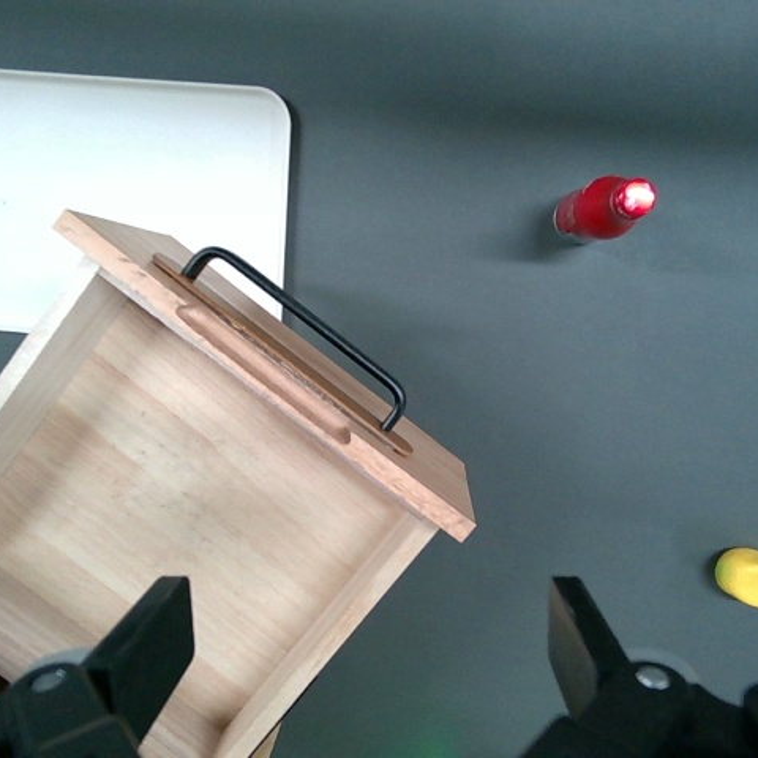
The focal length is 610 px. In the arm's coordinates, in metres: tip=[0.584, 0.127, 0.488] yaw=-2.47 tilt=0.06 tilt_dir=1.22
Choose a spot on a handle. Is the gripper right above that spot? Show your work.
Handle: pixel (207, 253)
Spot straight below the gripper: (408, 403)
Error right in the picture ≈ -0.124 m
Error up in the picture ≈ 0.098 m
Picture right, in the arm's axes = (cos(yaw), sin(yaw)) = (cos(-2.47), sin(-2.47)) = (-0.783, -0.622)
Picture up, in the arm's axes = (-sin(yaw), cos(yaw)) = (0.622, -0.783)
Move = error right × picture right + error up × picture up = -0.124 × (-0.783, -0.622) + 0.098 × (0.622, -0.783) = (0.158, 0.000) m
Goal = tip + move = (0.584, 0.127) + (0.158, 0.000) = (0.742, 0.127) m
Distance to move = √(0.158² + 0.000²) = 0.158 m
Lined up (within 0.02 m)? 0.158 ≥ 0.02, so no
